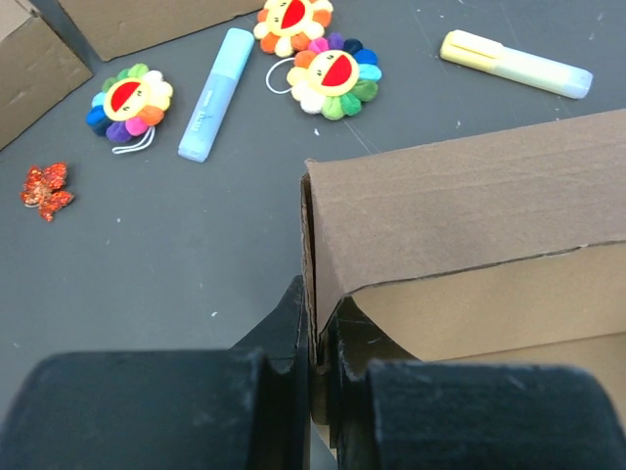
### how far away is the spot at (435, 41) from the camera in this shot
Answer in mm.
325 millimetres

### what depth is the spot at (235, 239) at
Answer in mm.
286 millimetres

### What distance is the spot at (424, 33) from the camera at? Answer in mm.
327 millimetres

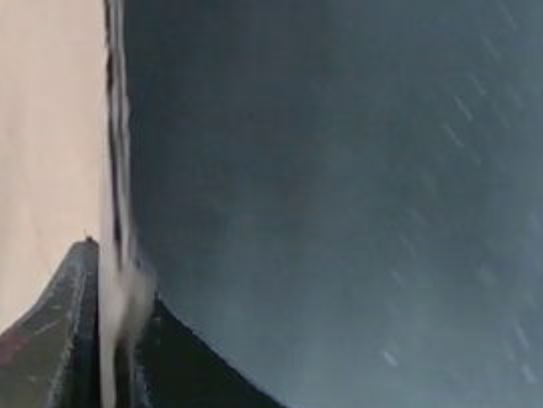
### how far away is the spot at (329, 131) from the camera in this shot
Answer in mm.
378 millimetres

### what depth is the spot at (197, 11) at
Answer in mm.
412 millimetres

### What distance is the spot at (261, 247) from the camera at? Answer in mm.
395 millimetres

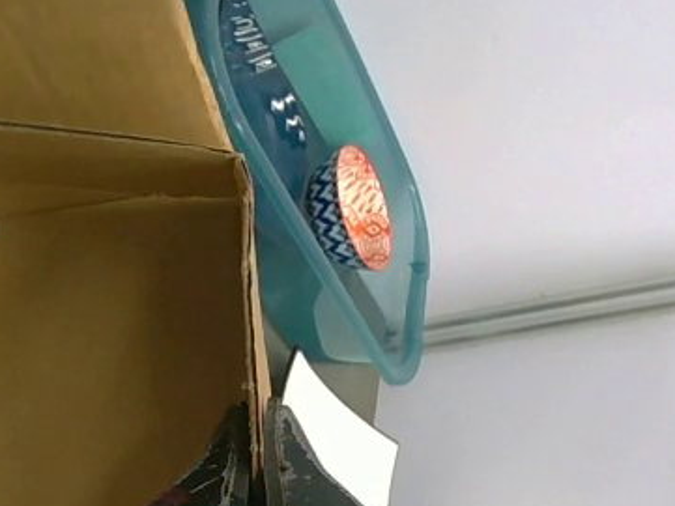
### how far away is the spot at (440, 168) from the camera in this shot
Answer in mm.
734 millimetres

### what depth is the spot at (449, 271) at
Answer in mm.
825 millimetres

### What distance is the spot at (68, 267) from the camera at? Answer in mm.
179 millimetres

